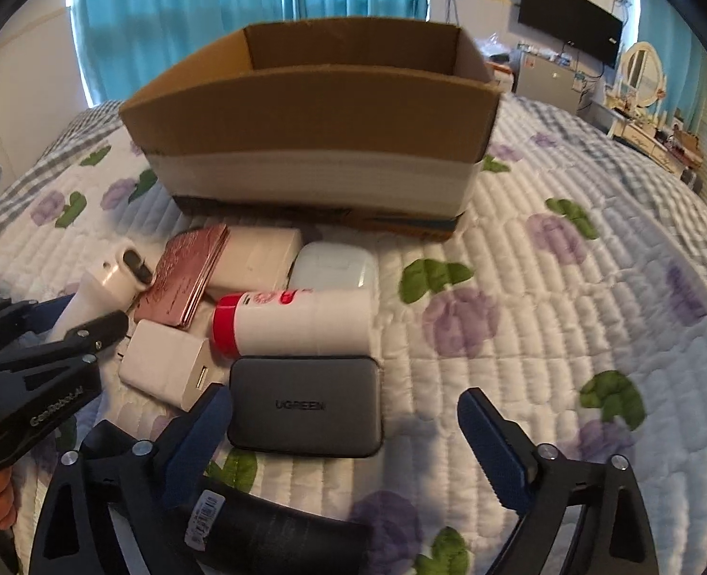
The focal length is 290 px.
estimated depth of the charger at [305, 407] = 109 mm
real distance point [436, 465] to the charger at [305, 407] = 65 mm
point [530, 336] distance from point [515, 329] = 10 mm
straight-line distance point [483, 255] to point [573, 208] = 98 mm
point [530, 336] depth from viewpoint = 135 mm
